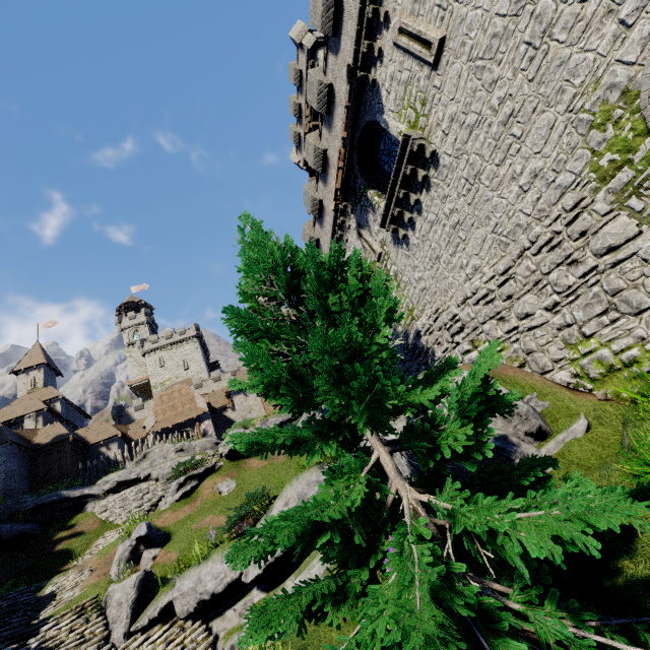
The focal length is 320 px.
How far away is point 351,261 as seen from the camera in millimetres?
4723

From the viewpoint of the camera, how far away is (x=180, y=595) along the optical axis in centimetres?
1016

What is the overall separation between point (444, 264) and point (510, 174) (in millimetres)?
4097

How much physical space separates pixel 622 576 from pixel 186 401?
127 feet

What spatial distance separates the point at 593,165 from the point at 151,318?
3090 inches

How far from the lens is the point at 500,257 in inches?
413

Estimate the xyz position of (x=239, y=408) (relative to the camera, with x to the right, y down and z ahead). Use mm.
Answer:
(-9704, 9475, 36750)

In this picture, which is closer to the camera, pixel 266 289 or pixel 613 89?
pixel 266 289

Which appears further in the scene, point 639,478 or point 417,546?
point 639,478

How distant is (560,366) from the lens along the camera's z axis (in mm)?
8867

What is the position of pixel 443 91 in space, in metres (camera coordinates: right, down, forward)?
(3.83, -7.54, 10.51)

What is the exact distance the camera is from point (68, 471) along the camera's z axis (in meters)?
28.9

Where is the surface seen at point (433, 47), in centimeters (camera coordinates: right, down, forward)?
(338, -869, 1016)

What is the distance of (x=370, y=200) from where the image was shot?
53.1 feet

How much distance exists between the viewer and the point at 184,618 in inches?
399

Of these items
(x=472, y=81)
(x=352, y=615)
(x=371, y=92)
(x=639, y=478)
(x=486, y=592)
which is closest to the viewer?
(x=352, y=615)

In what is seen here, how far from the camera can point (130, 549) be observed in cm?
1414

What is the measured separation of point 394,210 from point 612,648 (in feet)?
44.4

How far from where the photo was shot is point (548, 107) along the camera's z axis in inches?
314

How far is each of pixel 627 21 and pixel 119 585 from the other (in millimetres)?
21229

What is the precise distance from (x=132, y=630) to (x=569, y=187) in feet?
59.2

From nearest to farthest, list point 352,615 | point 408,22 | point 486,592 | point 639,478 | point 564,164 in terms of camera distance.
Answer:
point 352,615 → point 486,592 → point 639,478 → point 564,164 → point 408,22

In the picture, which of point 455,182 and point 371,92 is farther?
point 371,92
